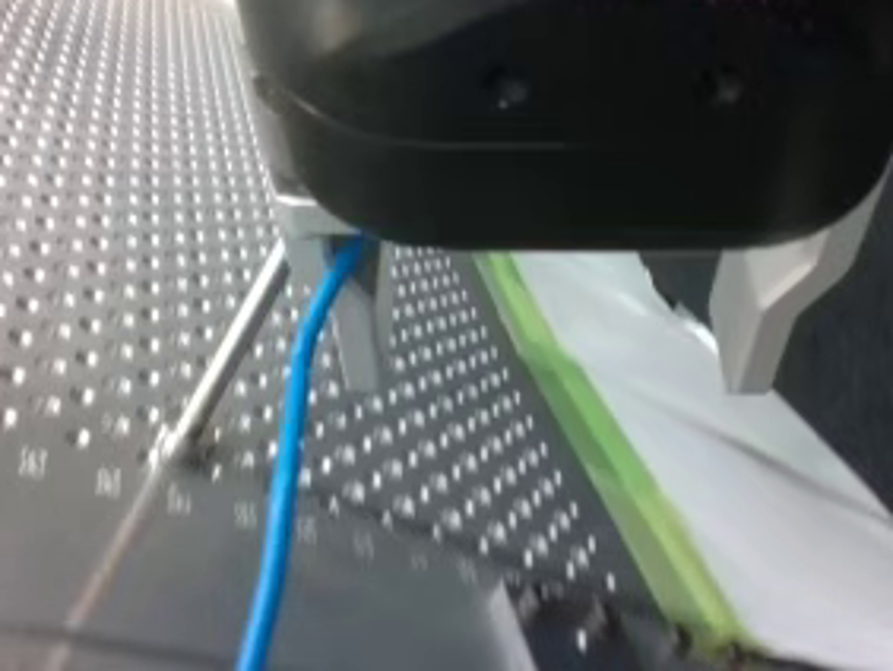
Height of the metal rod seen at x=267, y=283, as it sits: 7.0 cm.
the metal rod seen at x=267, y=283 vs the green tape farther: The green tape.
